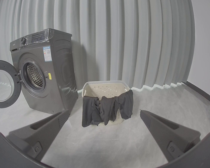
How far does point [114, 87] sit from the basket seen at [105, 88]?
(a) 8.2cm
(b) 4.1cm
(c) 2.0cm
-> a
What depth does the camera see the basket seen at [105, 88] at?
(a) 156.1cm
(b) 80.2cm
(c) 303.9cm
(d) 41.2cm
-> b
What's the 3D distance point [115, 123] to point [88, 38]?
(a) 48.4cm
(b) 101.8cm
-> b
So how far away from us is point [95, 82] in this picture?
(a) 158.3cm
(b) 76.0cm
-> b
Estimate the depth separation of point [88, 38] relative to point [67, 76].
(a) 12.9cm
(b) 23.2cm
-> a
